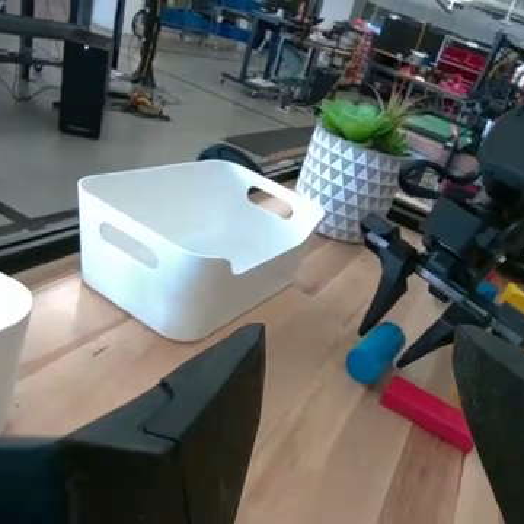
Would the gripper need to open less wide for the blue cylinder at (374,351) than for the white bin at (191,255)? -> yes
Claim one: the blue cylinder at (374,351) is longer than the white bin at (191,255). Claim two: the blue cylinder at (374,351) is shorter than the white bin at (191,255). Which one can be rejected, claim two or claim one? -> claim one
